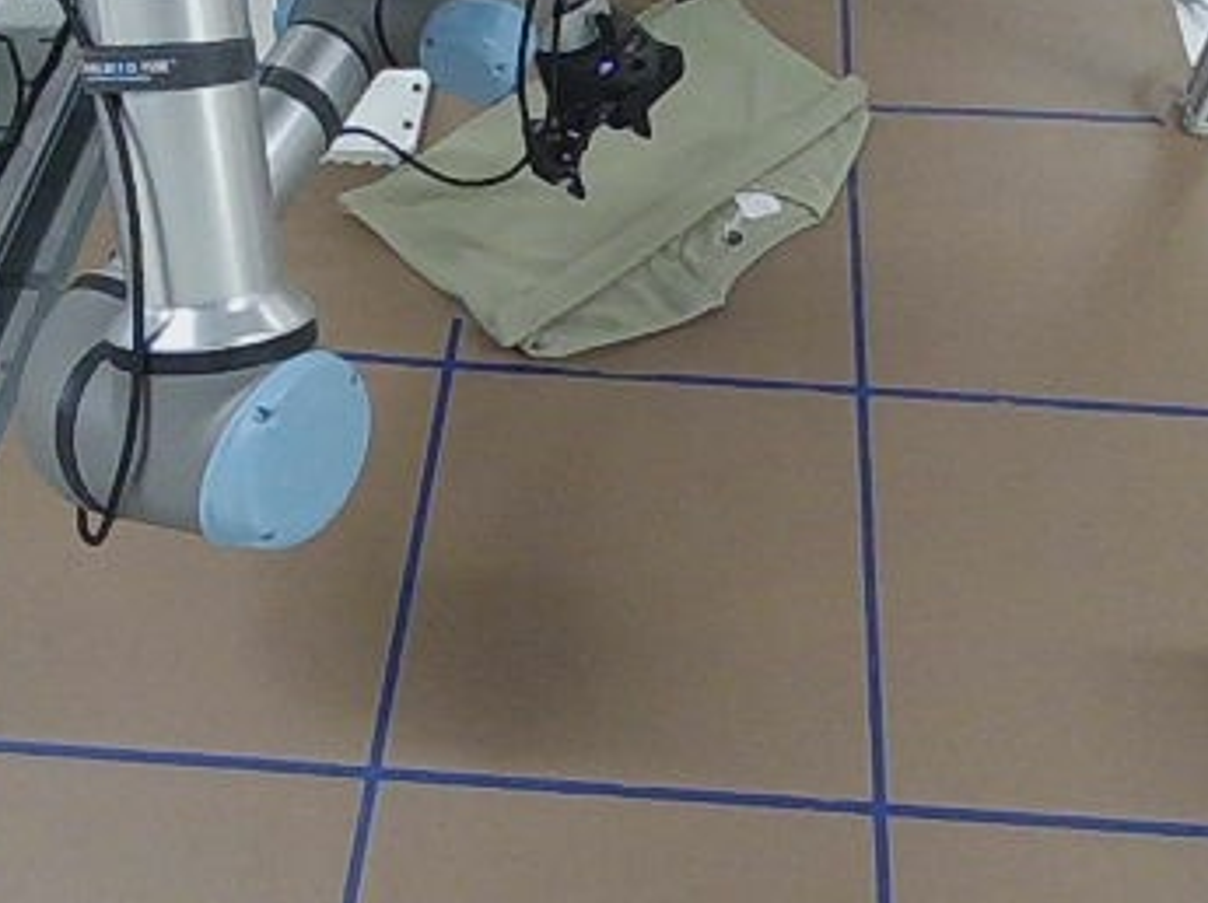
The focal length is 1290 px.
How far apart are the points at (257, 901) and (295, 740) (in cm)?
12.5
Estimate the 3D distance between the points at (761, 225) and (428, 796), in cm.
68.2
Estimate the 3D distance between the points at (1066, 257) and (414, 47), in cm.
73.5
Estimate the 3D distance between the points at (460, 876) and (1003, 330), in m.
0.726
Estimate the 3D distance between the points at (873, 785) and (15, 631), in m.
0.720
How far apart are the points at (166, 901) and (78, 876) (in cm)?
7.2
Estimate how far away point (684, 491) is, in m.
1.171
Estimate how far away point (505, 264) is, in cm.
131.5
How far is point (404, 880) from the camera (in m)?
0.974
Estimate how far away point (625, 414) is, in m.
1.220
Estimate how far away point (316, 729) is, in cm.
104.2
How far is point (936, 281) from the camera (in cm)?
131.7
